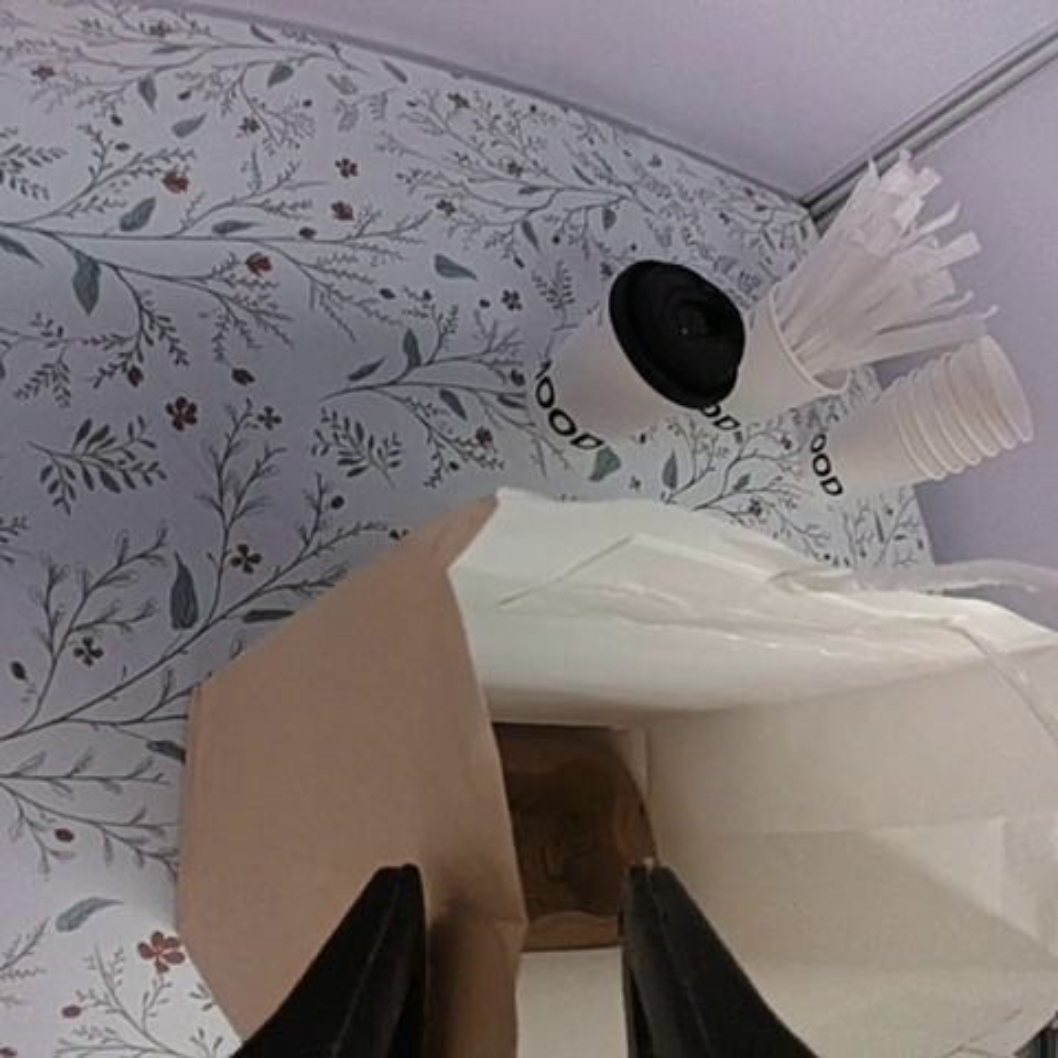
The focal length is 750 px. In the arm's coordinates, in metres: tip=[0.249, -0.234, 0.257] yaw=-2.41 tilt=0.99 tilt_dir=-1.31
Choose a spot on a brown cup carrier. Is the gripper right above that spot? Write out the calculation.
Brown cup carrier: at (569, 787)
Where the gripper would land: (197, 824)
Offset right in the image ≈ 0.169 m
Offset up in the image ≈ 0.025 m
Image right, in the arm's axes = (cos(yaw), sin(yaw)) = (cos(-2.41), sin(-2.41)) = (-0.744, -0.668)
Image up, in the arm's axes = (-sin(yaw), cos(yaw)) = (0.668, -0.744)
Move = offset right × image right + offset up × image up = 0.169 × (-0.744, -0.668) + 0.025 × (0.668, -0.744) = (-0.109, -0.131) m
New position = tip + move = (0.249, -0.234) + (-0.109, -0.131) = (0.140, -0.365) m
Length of the move = √((-0.109)² + (-0.131)²) = 0.170 m
Lined up (within 0.02 m)? 0.170 ≥ 0.02, so no
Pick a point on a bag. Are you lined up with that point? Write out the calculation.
Bag: at (854, 781)
Where the gripper would land: (197, 824)
Offset right in the image ≈ 0.193 m
Offset up in the image ≈ 0.017 m
Image right, in the arm's axes = (cos(yaw), sin(yaw)) = (cos(-2.41), sin(-2.41)) = (-0.744, -0.668)
Image up, in the arm's axes = (-sin(yaw), cos(yaw)) = (0.668, -0.744)
Move = offset right × image right + offset up × image up = 0.193 × (-0.744, -0.668) + 0.017 × (0.668, -0.744) = (-0.132, -0.142) m
New position = tip + move = (0.249, -0.234) + (-0.132, -0.142) = (0.117, -0.376) m
Length of the move = √((-0.132)² + (-0.142)²) = 0.194 m
Lined up (within 0.02 m)? 0.194 ≥ 0.02, so no
